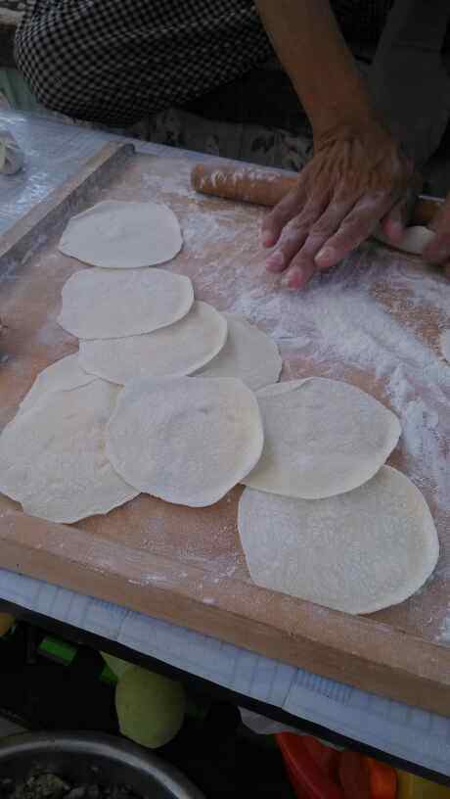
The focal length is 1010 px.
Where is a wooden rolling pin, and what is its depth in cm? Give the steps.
Position in the image: (273, 188)
Endpoints: (191, 176), (437, 210)
Size in the image = sqrt((437 - 191)^2 + (210 - 176)^2) = 248 px
True size: about 20.3 cm
Depth = focal length * true size / size in the image = 1010 * 20.3 / 248 = 82.7 cm
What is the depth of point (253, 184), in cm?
82.1
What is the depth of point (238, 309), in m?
0.733
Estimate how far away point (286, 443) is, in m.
0.631
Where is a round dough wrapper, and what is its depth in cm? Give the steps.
Position in the image: (341, 544)
Endpoints: (242, 542), (437, 542)
Size in the image = 437 - 242 = 195 px
True size: about 11.4 cm
Depth = focal length * true size / size in the image = 1010 * 11.4 / 195 = 59.0 cm
